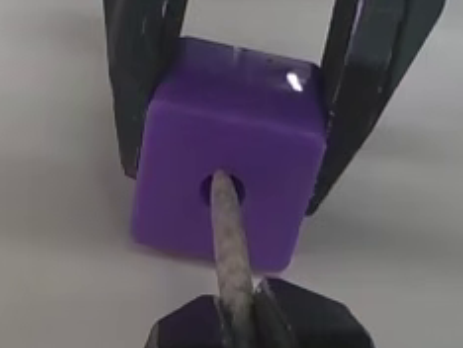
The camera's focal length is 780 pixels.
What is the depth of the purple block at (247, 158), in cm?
13.0
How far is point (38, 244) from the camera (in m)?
0.14
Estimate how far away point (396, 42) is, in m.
0.13
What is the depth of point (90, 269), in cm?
13.8
